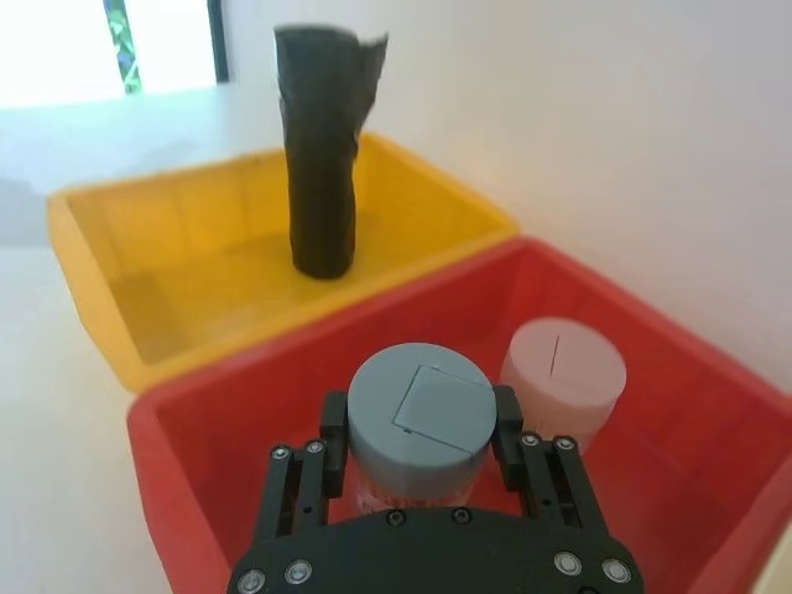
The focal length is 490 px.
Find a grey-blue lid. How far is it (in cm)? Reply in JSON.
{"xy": [422, 401], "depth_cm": 15.9}
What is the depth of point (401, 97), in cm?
48.8
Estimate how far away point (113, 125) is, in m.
0.613
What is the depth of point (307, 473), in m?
0.143
